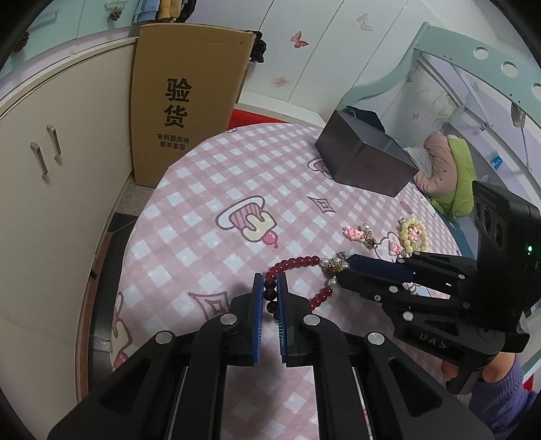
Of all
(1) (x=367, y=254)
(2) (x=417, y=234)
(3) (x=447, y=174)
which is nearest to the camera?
(1) (x=367, y=254)

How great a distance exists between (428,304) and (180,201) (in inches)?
7.89

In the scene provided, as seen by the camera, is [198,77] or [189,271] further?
[198,77]

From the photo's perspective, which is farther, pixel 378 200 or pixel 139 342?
pixel 378 200

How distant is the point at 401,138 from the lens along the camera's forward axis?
5.272ft

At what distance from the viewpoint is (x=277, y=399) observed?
99 mm

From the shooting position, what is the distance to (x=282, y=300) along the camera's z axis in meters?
0.095

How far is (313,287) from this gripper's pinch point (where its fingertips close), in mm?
46

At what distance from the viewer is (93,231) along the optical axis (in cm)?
62.4

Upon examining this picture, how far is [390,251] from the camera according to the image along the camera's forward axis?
221mm

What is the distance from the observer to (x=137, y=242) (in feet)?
0.419

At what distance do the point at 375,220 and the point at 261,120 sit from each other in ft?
3.637

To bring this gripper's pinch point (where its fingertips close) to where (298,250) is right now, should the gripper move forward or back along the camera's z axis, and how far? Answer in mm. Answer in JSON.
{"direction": "forward", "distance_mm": 46}

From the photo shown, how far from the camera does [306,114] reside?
1323 mm

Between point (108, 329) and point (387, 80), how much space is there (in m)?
2.260

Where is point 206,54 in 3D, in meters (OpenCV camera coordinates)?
(-0.229, -0.604, 0.521)

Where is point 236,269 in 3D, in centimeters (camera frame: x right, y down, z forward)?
(-2.5, 3.0, 14.6)

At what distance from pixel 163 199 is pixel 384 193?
1.014ft

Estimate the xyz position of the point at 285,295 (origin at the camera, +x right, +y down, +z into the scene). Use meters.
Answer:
(0.007, 0.033, 0.099)

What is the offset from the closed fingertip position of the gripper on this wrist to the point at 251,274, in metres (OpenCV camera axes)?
(-0.015, -0.001, 0.018)

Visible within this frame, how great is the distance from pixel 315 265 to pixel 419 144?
2.266m

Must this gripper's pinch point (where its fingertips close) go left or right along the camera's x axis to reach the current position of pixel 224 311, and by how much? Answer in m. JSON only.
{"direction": "left", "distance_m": 0.030}

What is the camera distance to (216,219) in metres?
0.165

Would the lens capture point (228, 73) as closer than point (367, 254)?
No

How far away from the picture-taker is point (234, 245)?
157 mm

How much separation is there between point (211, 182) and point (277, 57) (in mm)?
1433

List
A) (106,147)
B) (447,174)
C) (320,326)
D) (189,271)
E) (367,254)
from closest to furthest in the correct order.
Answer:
(320,326) → (189,271) → (367,254) → (106,147) → (447,174)
